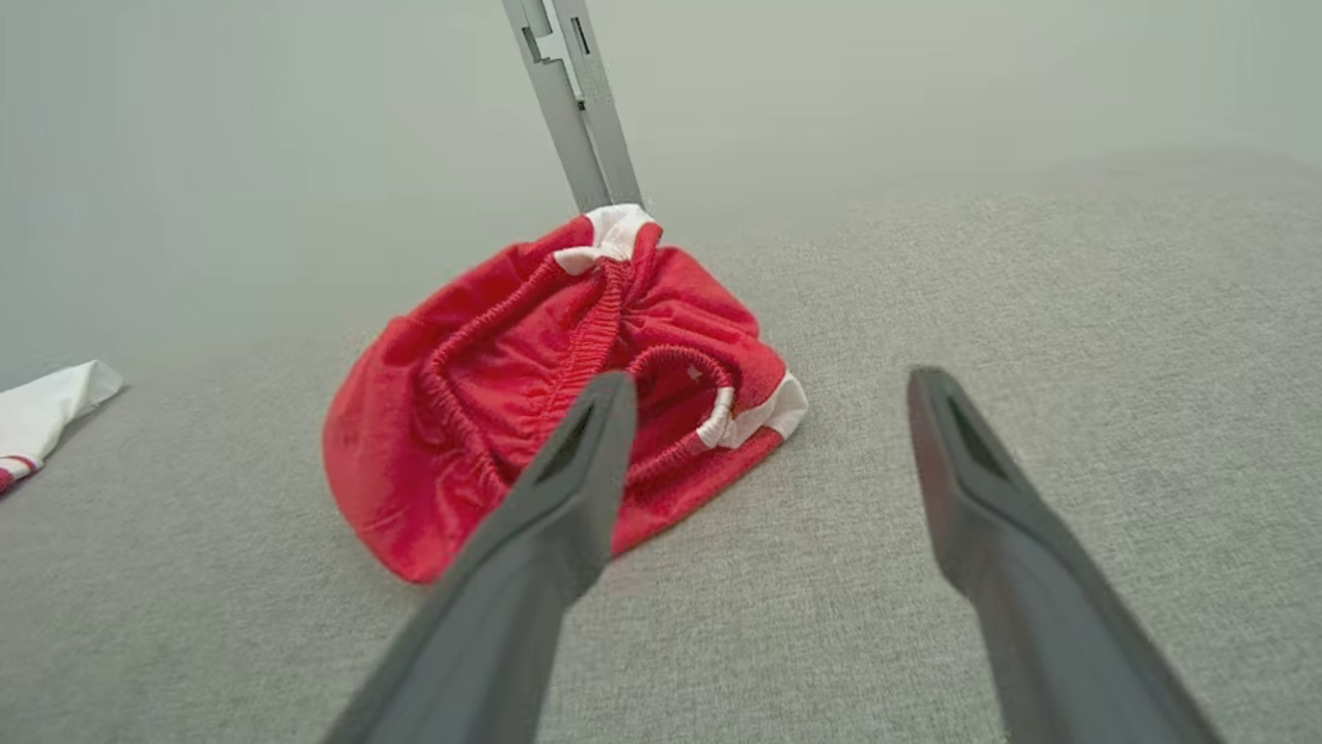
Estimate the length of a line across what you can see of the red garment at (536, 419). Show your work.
Actual size ~ 16.3 cm
Endpoints: (359, 534), (730, 295)
Apparent size = sqrt((730 - 359)**2 + (534 - 295)**2) = 441 px
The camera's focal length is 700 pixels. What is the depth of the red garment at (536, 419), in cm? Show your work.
Depth = focal length * actual size / apparent size = 700 * 16.3 / 441 = 25.9 cm
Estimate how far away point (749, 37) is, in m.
0.71
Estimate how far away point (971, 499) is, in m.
0.09
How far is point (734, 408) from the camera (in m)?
0.27
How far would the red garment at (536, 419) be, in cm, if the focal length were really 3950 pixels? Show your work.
Depth = focal length * actual size / apparent size = 3950 * 16.3 / 441 = 146.0 cm
